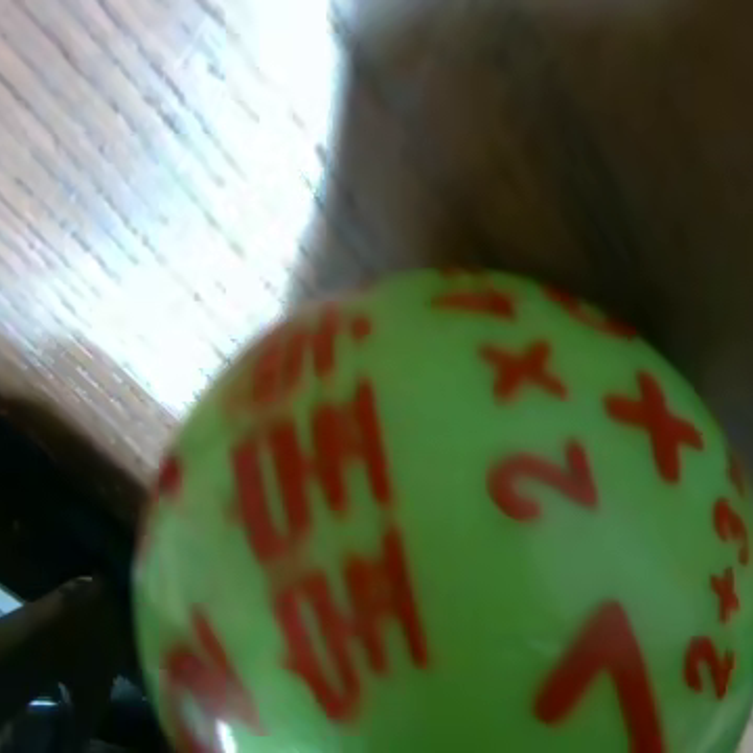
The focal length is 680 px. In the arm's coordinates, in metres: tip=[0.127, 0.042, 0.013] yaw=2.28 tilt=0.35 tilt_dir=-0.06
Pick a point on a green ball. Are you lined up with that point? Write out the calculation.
Green ball: at (448, 567)
Going straight down, the gripper lands at: (468, 468)
Error right in the picture ≈ 0.006 m, after correcting for the viewing angle (in raw pixels, the point is left of the landing spot)
Error up in the picture ≈ 0.037 m, after correcting for the viewing angle (in raw pixels, the point is below the landing spot)
Picture right, in the arm's axes = (cos(yaw), sin(yaw)) = (cos(2.28), sin(2.28)) = (-0.651, 0.759)
Picture up, in the arm's axes = (-sin(yaw), cos(yaw)) = (-0.759, -0.651)
Move = error right × picture right + error up × picture up = 0.006 × (-0.651, 0.759) + 0.037 × (-0.759, -0.651) = (-0.032, -0.020) m
Target = tip + move = (0.127, 0.042) + (-0.032, -0.020) = (0.095, 0.022) m
Length of the move = √((-0.032)² + (-0.020)²) = 0.038 m
Lined up (within 0.02 m)? 0.038 ≥ 0.02, so no
